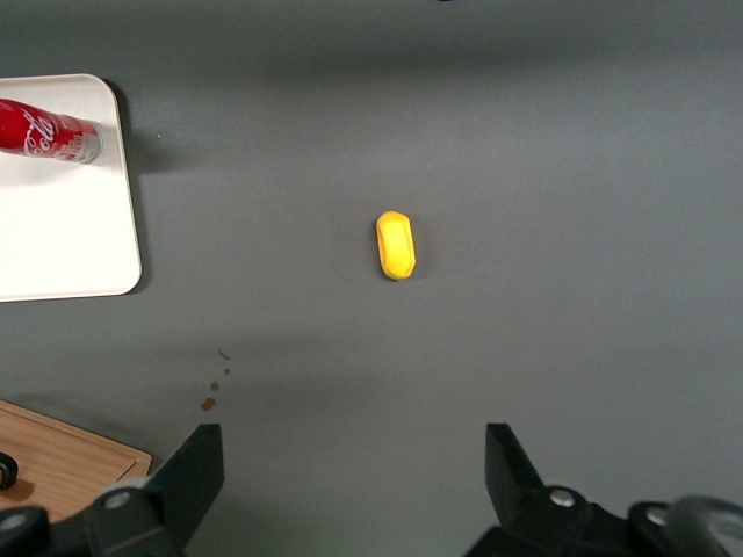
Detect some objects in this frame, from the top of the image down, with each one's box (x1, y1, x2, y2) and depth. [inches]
- white tray: [0, 74, 140, 302]; 22.0 in
- red soda can: [0, 99, 102, 164]; 17.0 in
- yellow plastic object: [376, 211, 416, 280]; 20.5 in
- wooden cutting board: [0, 400, 151, 522]; 20.9 in

